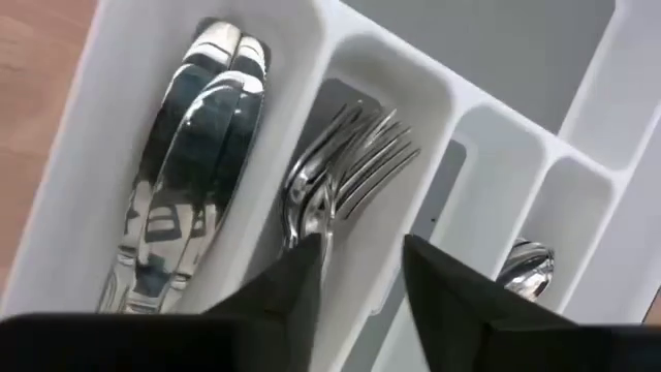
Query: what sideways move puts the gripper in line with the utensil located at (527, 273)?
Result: right: 10 cm
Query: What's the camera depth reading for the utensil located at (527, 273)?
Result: 18 cm
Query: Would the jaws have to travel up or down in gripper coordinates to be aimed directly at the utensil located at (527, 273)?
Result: down
